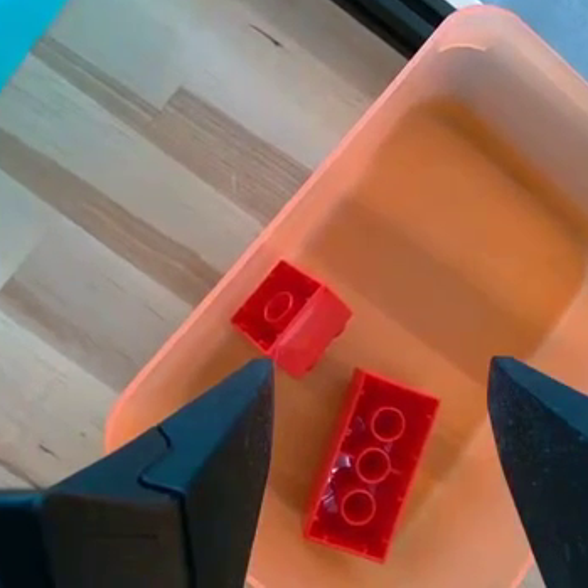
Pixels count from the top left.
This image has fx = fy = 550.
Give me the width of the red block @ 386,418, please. 0.033 m
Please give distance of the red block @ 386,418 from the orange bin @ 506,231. 0.098 m
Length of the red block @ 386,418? 0.065 m
